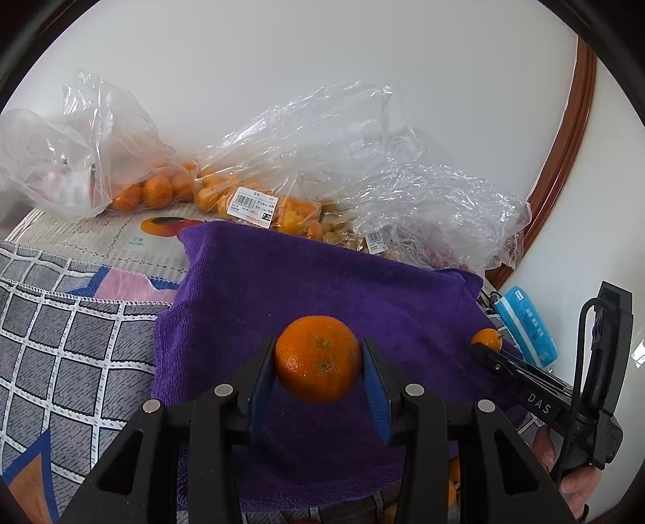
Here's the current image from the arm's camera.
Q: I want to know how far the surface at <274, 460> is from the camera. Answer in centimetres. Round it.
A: 11
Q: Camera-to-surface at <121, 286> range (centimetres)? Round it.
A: 15
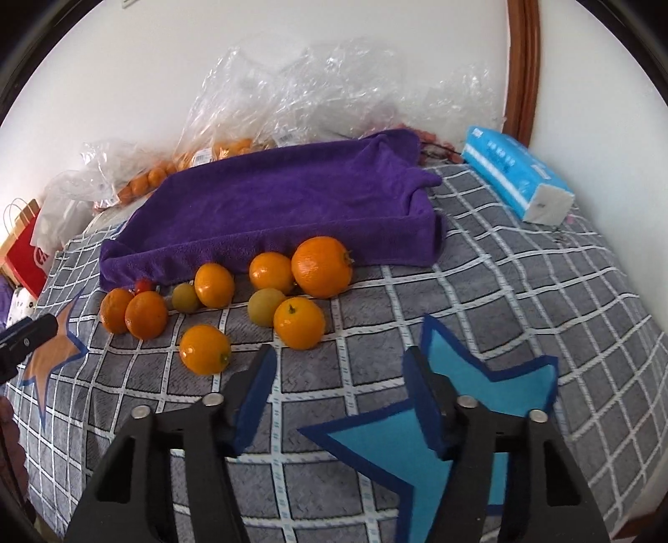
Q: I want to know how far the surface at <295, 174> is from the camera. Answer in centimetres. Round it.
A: 32
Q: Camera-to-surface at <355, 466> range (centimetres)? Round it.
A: 10
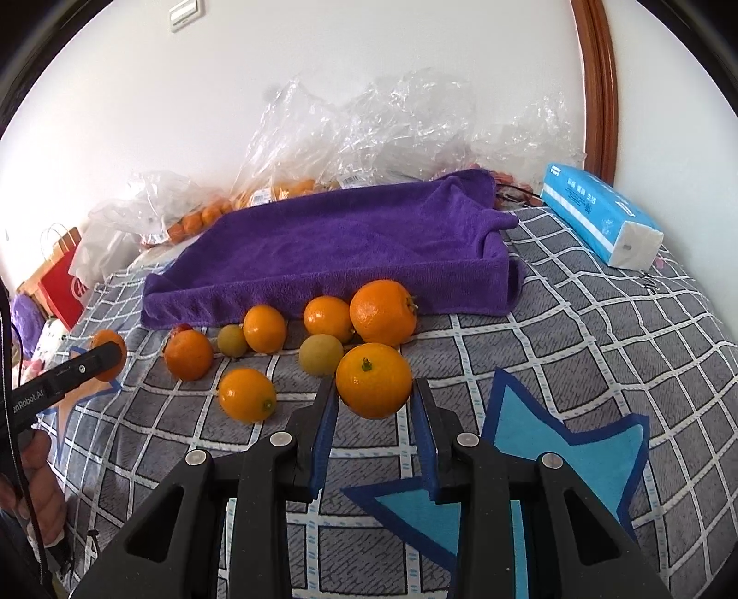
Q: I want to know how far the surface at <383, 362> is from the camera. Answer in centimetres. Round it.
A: 11
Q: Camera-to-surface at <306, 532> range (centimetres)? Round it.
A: 10
